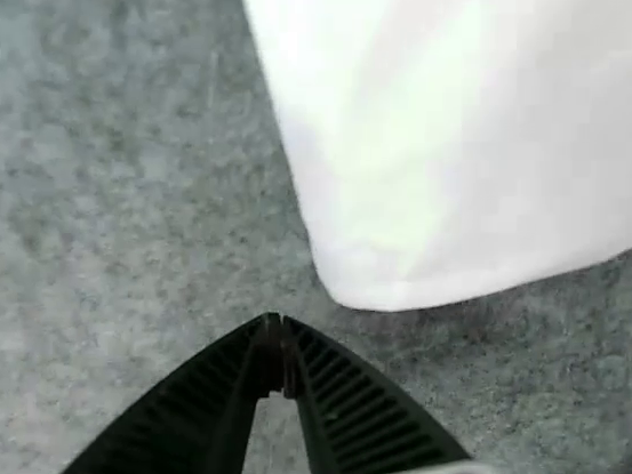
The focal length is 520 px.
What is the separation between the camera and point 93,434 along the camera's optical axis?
17.5cm

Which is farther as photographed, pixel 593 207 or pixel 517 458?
pixel 517 458

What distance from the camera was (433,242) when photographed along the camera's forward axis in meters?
0.149

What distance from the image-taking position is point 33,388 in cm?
16.9

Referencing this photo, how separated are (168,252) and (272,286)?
3.2 centimetres

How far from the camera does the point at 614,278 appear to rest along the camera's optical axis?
15.9 centimetres

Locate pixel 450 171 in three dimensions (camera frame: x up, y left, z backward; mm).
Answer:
(18, -36, -142)

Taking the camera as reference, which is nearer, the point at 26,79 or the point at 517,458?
the point at 26,79

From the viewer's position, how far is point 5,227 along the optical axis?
14.8cm

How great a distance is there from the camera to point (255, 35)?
130 millimetres

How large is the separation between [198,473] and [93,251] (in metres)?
0.091

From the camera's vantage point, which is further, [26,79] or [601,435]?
[601,435]

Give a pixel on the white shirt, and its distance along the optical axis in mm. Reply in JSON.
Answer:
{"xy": [464, 126], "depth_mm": 139}

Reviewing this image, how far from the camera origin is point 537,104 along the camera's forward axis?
0.138 metres

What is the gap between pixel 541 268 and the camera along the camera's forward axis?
0.511 ft

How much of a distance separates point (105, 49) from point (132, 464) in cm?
10.0

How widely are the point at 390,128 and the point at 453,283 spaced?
51mm

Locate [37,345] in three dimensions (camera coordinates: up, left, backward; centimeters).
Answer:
(-3.4, 8.8, -16.3)
